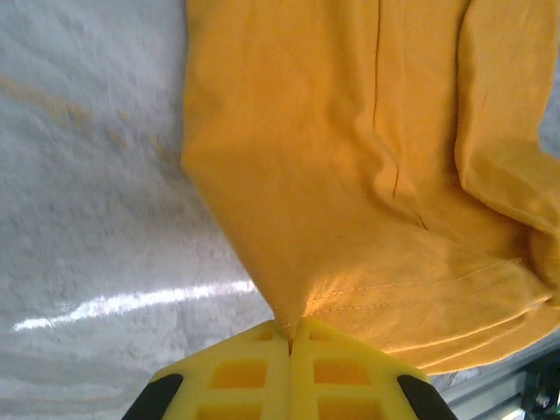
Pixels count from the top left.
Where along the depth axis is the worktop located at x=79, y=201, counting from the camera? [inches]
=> Approximately 5.0 in.
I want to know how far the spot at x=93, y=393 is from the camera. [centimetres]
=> Approximately 14.0 cm.
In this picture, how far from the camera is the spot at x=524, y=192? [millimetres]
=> Approximately 244 mm.
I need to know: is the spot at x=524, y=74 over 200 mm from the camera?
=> Yes.
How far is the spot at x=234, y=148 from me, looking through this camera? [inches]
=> Approximately 6.2 in.
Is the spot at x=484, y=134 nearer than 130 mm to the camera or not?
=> No.
